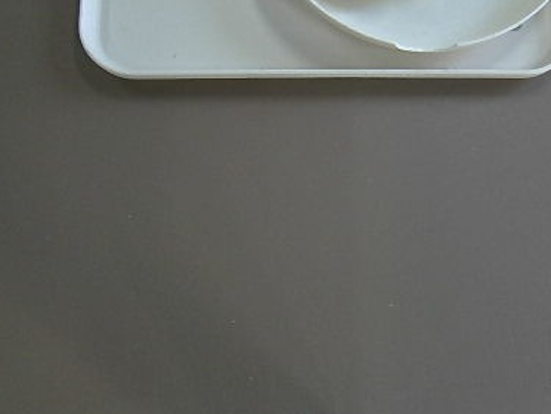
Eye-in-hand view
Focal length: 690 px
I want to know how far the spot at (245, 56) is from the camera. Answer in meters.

0.433

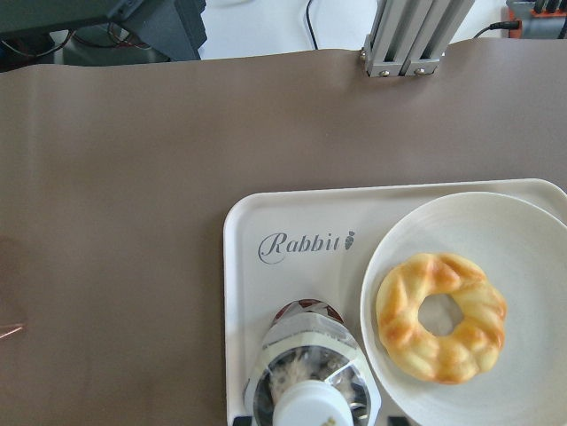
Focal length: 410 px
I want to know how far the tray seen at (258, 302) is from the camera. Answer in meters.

0.360

